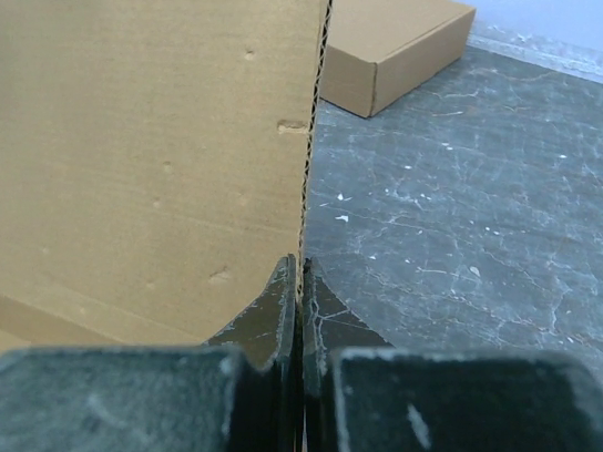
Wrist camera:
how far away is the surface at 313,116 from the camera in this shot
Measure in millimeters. 147 mm
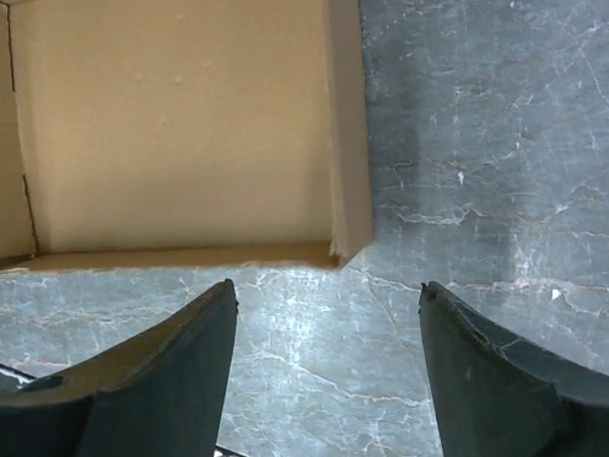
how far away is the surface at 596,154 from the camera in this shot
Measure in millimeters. 234 mm
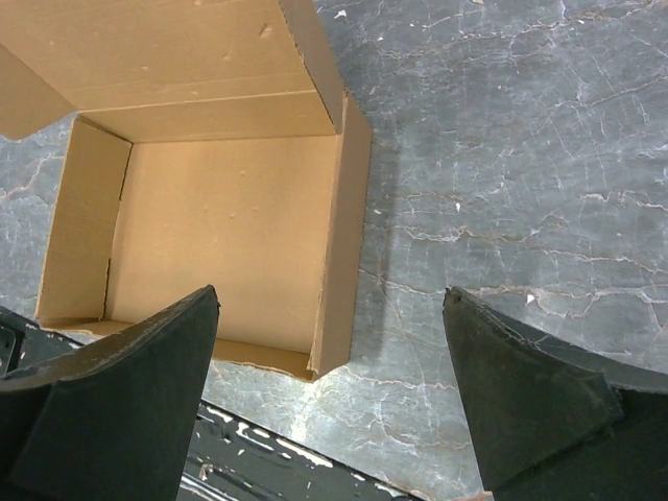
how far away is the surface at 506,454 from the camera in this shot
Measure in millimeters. 97 mm
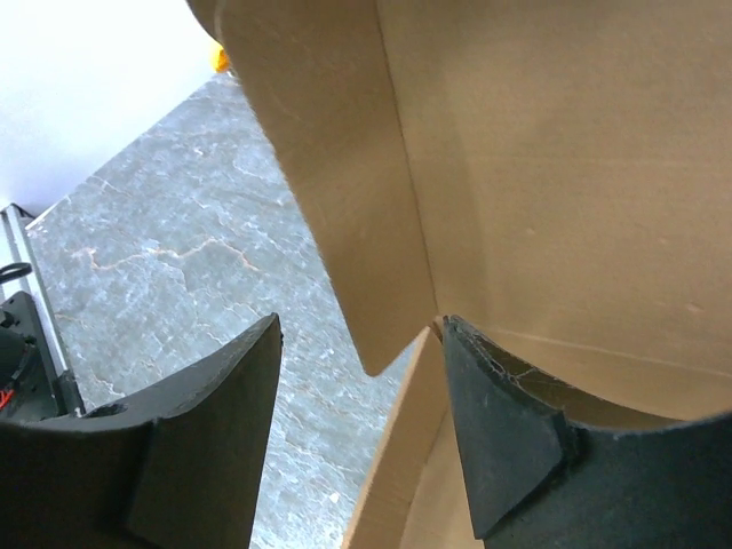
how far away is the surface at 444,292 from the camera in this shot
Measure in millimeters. 224 mm
